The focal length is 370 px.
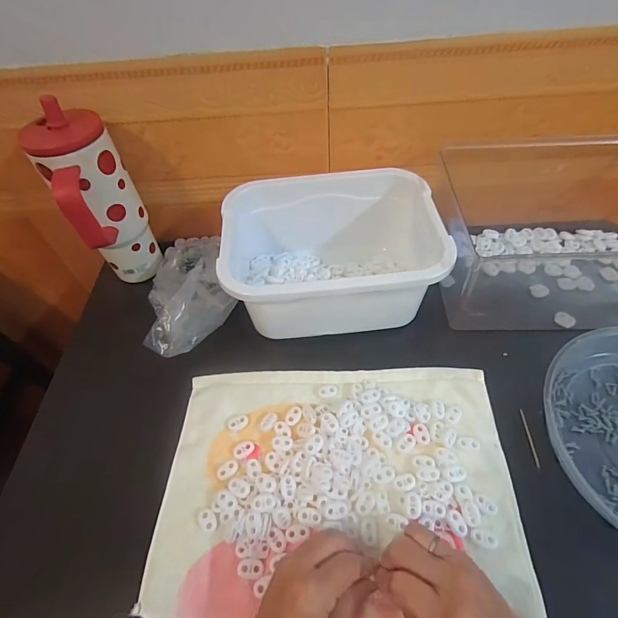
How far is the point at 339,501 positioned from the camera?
0.34 m

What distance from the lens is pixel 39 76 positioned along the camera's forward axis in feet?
1.35

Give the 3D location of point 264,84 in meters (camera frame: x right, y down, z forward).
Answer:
(-0.050, -0.252, 0.417)

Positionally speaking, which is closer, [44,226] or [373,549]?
[373,549]

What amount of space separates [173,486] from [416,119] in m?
0.50

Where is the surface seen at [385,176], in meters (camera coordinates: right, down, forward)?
(0.097, -0.169, 0.473)

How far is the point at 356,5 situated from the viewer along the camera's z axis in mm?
916

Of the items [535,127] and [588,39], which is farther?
[535,127]

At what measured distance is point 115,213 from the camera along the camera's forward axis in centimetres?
45.6

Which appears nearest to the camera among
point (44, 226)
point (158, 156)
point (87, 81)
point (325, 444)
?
point (325, 444)

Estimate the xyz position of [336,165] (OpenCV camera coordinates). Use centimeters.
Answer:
(3.7, -19.5, 50.4)

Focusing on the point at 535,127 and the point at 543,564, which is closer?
the point at 543,564

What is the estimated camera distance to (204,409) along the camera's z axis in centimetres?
41.6

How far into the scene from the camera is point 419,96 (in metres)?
0.44

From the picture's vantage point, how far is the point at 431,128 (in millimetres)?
468

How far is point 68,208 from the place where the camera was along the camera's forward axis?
38.5 cm

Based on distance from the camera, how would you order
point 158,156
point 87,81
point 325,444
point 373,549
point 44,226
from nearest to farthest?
point 373,549 < point 325,444 < point 87,81 < point 158,156 < point 44,226

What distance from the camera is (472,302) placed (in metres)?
0.49

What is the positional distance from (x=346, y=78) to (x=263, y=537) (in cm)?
48.5

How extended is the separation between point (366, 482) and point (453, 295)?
268 millimetres

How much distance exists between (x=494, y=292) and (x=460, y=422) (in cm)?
20.1

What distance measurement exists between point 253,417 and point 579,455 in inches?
13.15

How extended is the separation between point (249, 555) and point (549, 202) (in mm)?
597
